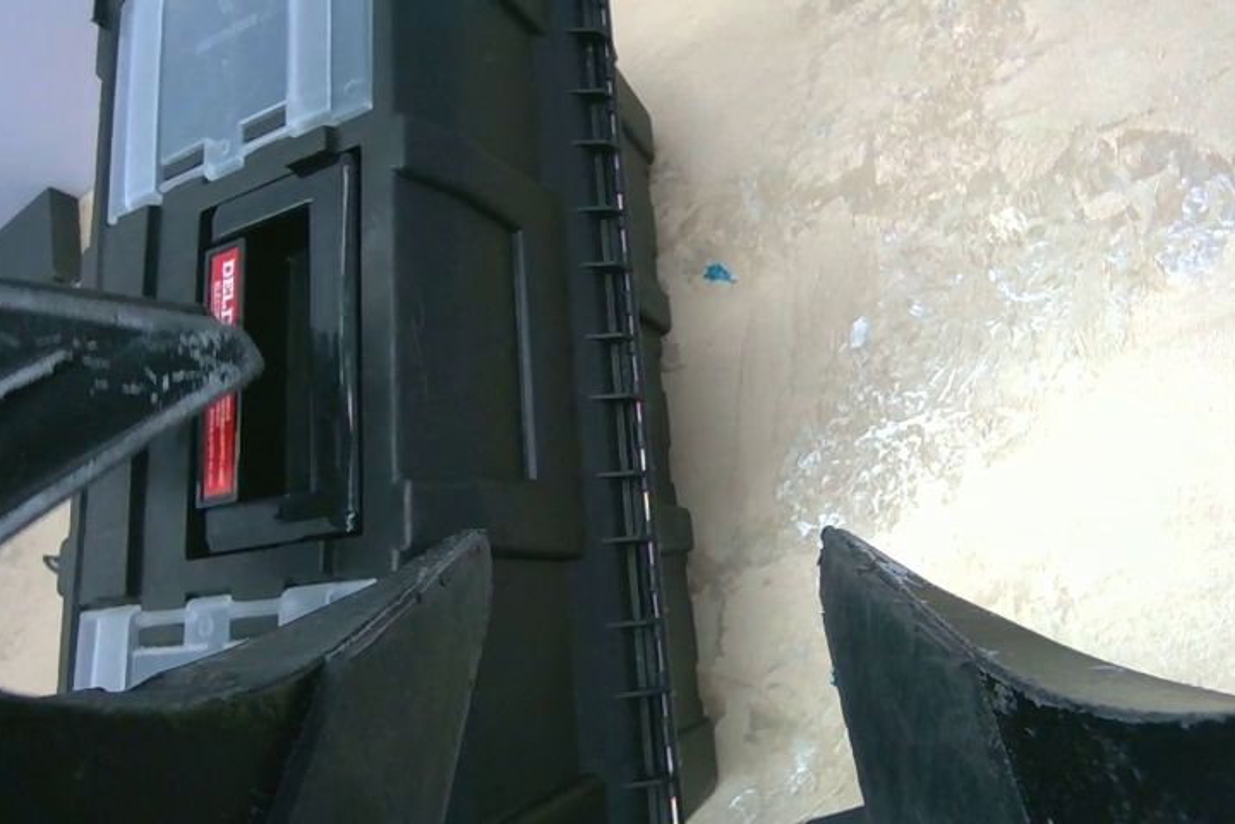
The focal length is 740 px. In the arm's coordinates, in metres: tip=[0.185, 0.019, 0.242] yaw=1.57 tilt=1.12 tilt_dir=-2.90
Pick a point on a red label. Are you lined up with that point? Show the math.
Red label: pixel (225, 266)
Going straight down, the gripper lands at: (858, 584)
Offset right in the picture ≈ -0.170 m
Offset up in the picture ≈ 0.105 m
Picture right, in the arm's axes = (cos(yaw), sin(yaw)) = (cos(1.57), sin(1.57)) = (0.001, 1.000)
Picture up, in the arm's axes = (-sin(yaw), cos(yaw)) = (-1.000, 0.001)
Move = offset right × picture right + offset up × picture up = -0.170 × (0.001, 1.000) + 0.105 × (-1.000, 0.001) = (-0.105, -0.170) m
Goal = tip + move = (0.185, 0.019) + (-0.105, -0.170) = (0.080, -0.151) m
Distance to move = √((-0.105)² + (-0.170)²) = 0.200 m
Lined up (within 0.02 m)? 0.200 ≥ 0.02, so no
